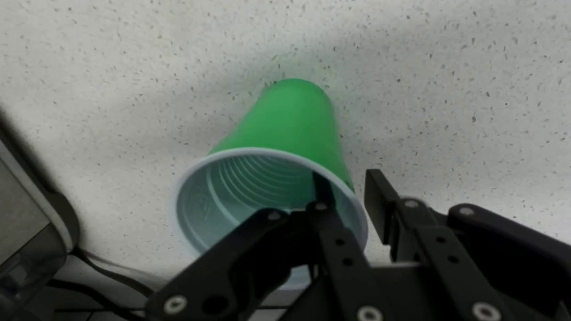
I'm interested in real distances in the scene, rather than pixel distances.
1. What is the direct line distance between the spot at pixel [291, 104] and the spot at pixel [485, 169]?
Approx. 172 mm.
2. From this vantage point, how far off is the spot at pixel [416, 161]?
Approx. 258 mm.
3. Is it the spot at pixel [120, 19] or the spot at pixel [276, 143] that's closer to the camera?
The spot at pixel [276, 143].
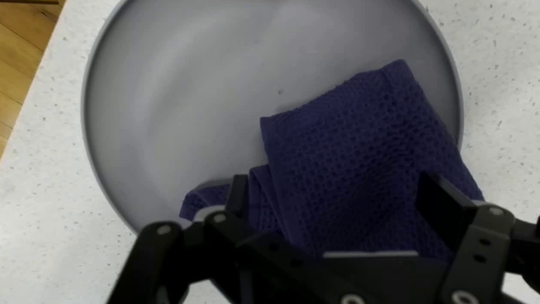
4. What is the direct line distance between the spot at pixel [138, 30] and the spot at pixel [10, 79]?
Approx. 1046 mm.
5. From this vantage point, how far off is the spot at pixel [163, 96]?
Approx. 225 mm.
6. Is it the spot at pixel [279, 122] or the spot at pixel [89, 244] that's closer to the camera?
The spot at pixel [279, 122].
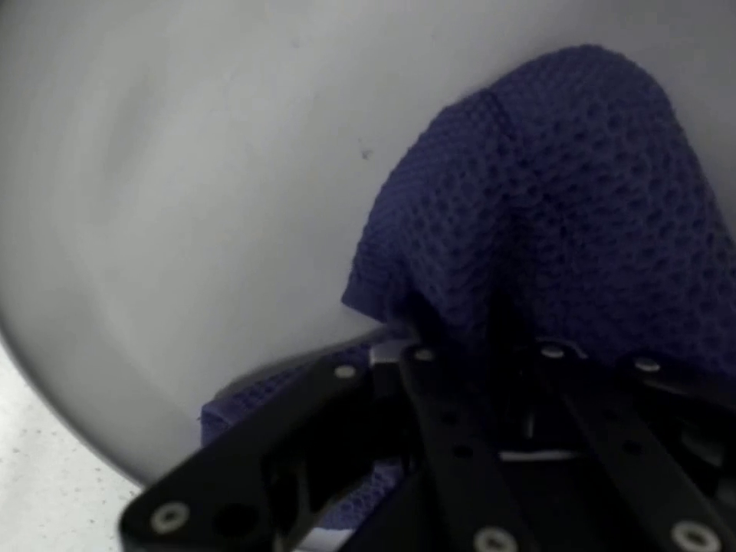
7. What is the direct line distance between the spot at pixel [123, 286] and the spot at pixel [25, 197]?
Approx. 43 mm.
8. From this vantage point, how far off is the spot at pixel [123, 286]?
Approx. 201 mm.
9. Is it the spot at pixel [71, 474] or the spot at pixel [316, 129] that's closer to the camera?
The spot at pixel [316, 129].
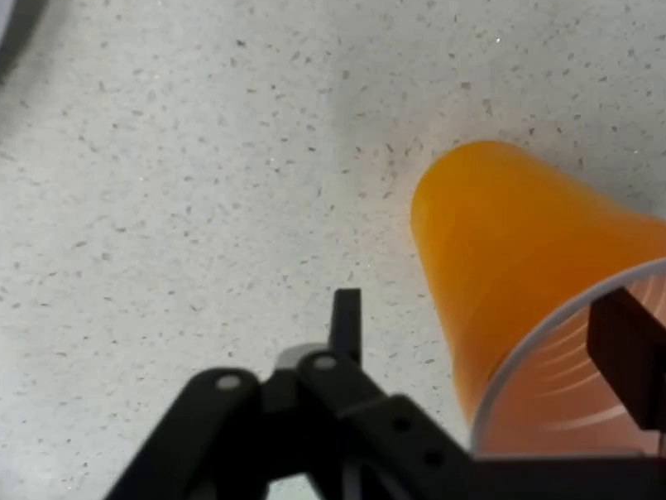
10. What is the direct line distance between the spot at pixel [158, 287] and the spot at pixel [414, 365]?
Approx. 124 mm.
11. From this vantage point, how far off is the spot at pixel [232, 341]?
Approx. 263 mm.
12. Is it the spot at pixel [158, 287] or the spot at pixel [414, 365] that's closer to the camera?
The spot at pixel [158, 287].
